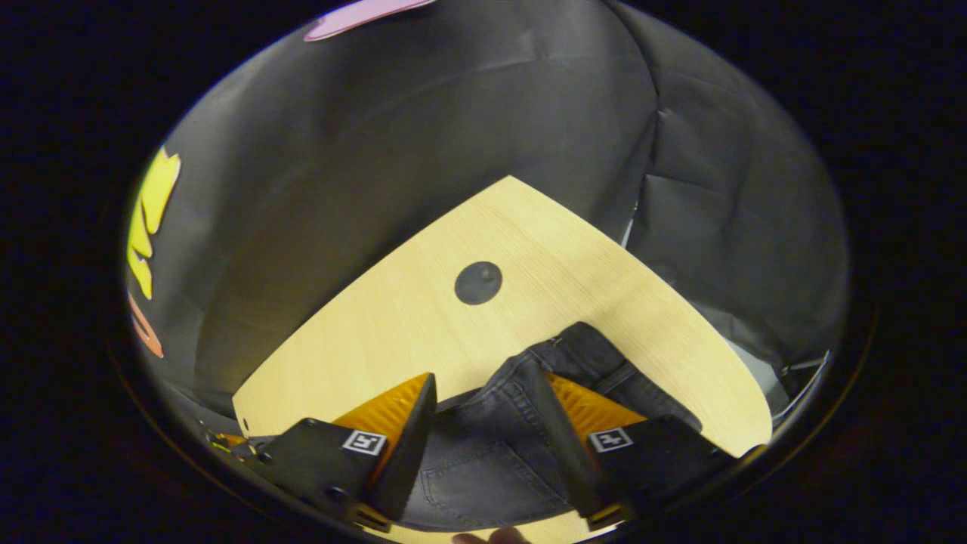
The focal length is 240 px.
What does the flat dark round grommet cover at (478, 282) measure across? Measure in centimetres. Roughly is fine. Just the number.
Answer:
5
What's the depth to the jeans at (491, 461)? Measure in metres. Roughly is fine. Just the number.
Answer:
0.13
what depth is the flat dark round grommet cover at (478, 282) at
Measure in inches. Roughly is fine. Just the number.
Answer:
10
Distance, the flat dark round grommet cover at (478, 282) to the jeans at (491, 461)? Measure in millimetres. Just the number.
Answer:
198
